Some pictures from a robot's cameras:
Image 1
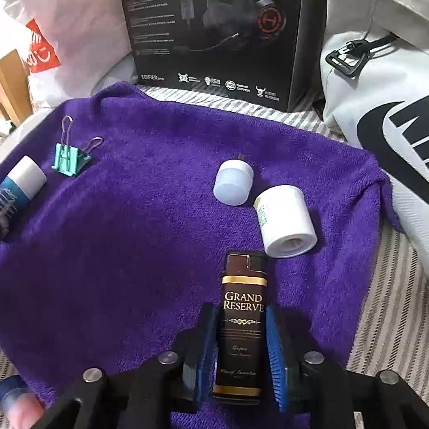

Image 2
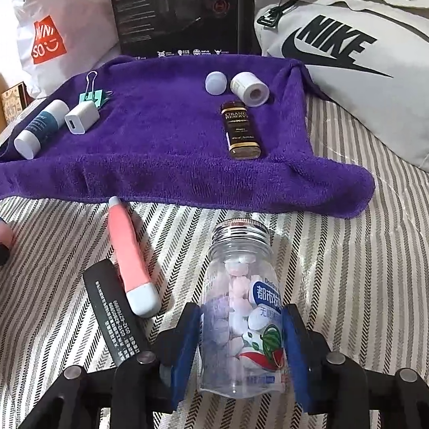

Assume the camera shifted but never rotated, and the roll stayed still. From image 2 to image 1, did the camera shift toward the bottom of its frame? No.
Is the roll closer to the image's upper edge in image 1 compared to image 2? No.
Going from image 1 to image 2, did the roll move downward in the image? No.
